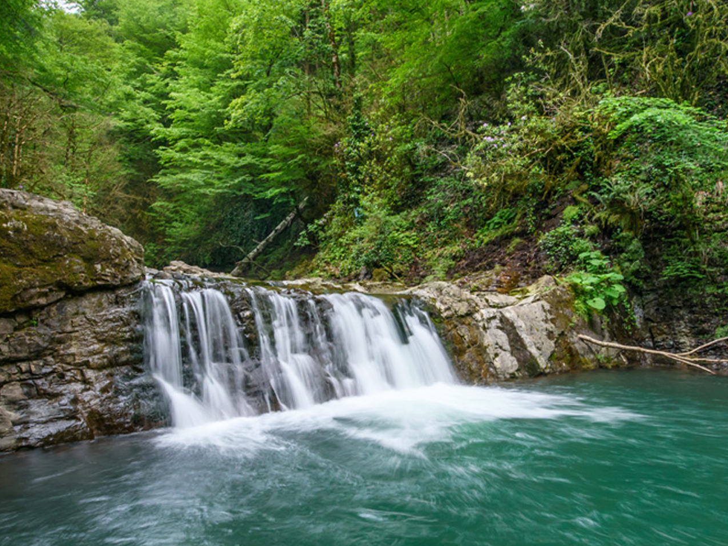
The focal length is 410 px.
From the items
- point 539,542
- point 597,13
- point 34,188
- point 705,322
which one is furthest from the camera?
point 597,13

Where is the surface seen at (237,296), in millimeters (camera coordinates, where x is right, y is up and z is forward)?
(-1738, -322, 5554)

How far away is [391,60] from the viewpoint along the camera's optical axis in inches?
525

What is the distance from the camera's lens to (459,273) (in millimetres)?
9308

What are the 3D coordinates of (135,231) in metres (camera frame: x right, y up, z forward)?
(-9.73, 1.76, 17.17)

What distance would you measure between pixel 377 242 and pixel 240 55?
7.92 metres

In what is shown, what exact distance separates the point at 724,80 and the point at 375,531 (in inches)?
415

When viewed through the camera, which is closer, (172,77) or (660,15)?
(660,15)

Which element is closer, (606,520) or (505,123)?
(606,520)

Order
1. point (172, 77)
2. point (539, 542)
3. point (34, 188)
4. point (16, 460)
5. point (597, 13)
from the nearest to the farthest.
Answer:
1. point (539, 542)
2. point (16, 460)
3. point (34, 188)
4. point (597, 13)
5. point (172, 77)

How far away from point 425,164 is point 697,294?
7.01 meters

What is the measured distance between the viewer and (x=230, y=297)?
5474 millimetres

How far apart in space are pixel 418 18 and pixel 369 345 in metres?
9.68

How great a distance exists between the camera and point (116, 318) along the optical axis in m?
4.53

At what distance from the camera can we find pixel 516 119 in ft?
30.3

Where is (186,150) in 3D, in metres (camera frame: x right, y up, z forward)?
(-6.82, 4.68, 15.54)

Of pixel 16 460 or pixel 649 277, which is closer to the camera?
pixel 16 460

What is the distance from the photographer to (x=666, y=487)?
3.01 m

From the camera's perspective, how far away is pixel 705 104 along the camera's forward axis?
27.1ft

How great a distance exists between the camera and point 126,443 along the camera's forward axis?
396cm

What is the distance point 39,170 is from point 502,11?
1177cm

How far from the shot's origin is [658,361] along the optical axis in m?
7.27

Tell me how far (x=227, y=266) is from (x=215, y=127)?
5.44 meters
